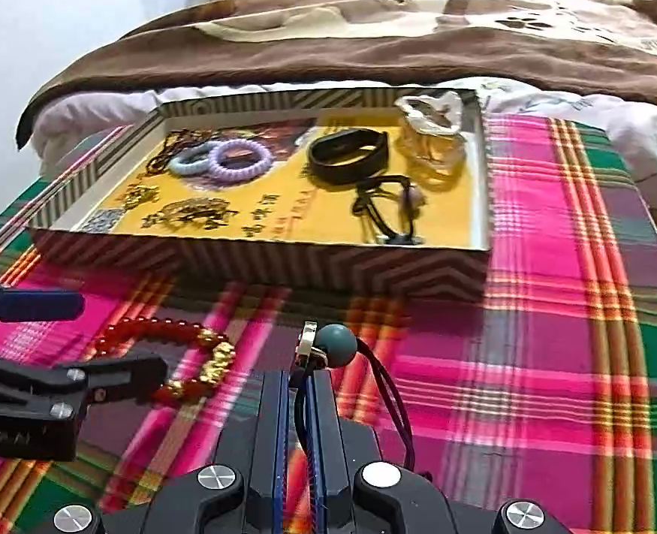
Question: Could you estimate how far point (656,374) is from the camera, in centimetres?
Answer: Point (656,374) sits about 18.1 centimetres away.

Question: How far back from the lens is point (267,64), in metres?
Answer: It's about 0.737 metres away.

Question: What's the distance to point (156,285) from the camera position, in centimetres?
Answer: Close to 28.0 centimetres.

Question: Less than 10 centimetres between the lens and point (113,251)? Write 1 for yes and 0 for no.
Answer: 0

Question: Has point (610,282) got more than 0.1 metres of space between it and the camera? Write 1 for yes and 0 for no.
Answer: 1

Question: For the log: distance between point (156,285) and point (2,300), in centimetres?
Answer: Around 10.2 centimetres.

